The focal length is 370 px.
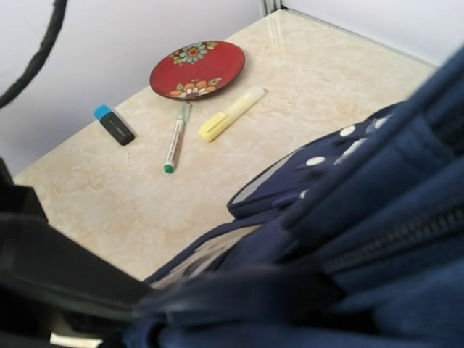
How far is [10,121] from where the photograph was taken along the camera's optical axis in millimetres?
538

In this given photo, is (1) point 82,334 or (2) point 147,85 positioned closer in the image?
(1) point 82,334

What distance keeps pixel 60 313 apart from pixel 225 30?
704mm

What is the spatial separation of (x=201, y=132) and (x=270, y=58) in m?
0.201

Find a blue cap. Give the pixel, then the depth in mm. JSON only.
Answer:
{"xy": [102, 112], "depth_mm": 567}

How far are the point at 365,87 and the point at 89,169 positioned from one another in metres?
0.410

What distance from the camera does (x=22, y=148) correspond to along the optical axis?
57.3 centimetres

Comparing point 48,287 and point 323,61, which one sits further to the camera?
point 323,61

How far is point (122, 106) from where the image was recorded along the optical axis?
592 mm

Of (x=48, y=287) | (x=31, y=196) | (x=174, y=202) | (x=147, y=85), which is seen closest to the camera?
(x=48, y=287)

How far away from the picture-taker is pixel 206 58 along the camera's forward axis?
618 mm

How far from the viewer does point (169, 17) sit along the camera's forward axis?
626 mm

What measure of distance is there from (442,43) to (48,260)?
0.592 meters

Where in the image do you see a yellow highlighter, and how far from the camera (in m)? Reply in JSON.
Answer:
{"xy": [231, 114], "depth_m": 0.503}

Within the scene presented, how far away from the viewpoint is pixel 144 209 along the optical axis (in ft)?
1.450

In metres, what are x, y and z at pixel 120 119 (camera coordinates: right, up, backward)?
(-0.164, 0.083, -0.549)

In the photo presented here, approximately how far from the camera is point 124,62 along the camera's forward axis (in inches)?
24.40

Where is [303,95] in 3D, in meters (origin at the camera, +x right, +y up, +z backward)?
(0.106, 0.111, -0.515)

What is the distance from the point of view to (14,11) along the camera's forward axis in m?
0.460

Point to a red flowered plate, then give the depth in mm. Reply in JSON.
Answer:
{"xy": [197, 67], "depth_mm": 607}
